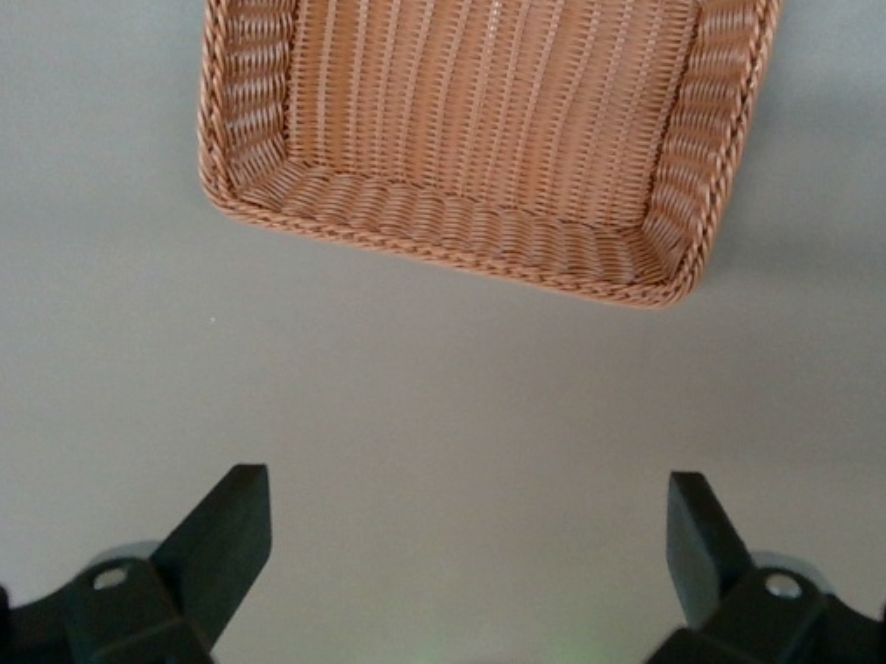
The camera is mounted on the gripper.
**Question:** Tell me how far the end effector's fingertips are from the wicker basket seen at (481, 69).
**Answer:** 363 millimetres.

